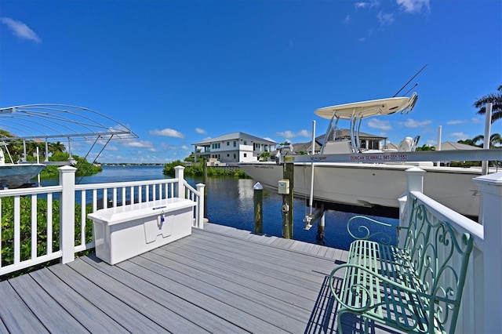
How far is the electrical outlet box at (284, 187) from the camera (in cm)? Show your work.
Endpoints: (283, 178), (283, 194)
Physical size ≈ 31.5 cm
Apparent size = 194 - 178 = 16 px
Focal length ≈ 190 px
Distance from the camera = focal length × physical size / apparent size = 190 × 31.5 / 16 = 374.1 cm
